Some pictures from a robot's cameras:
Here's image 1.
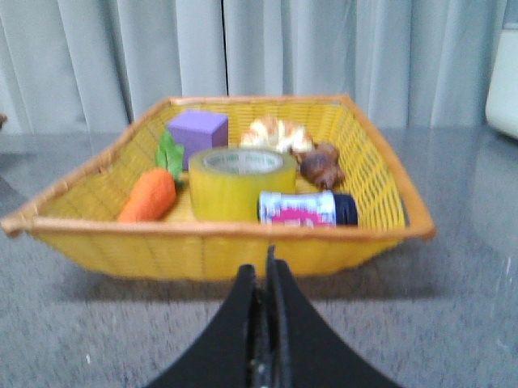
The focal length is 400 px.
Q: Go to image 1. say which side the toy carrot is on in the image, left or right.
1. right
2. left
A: 2.
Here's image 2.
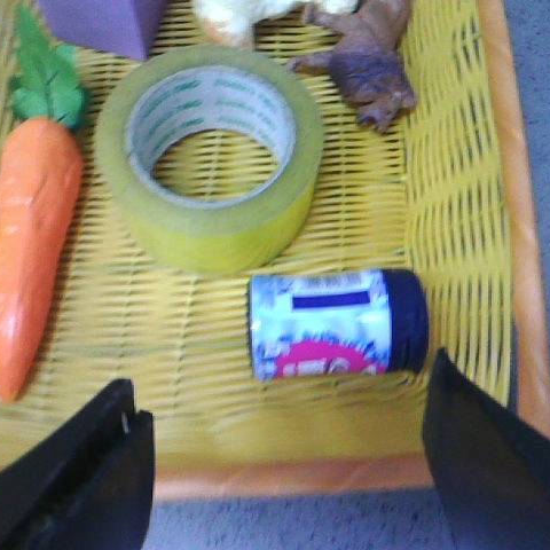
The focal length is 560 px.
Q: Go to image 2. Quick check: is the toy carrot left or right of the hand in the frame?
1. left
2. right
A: 1.
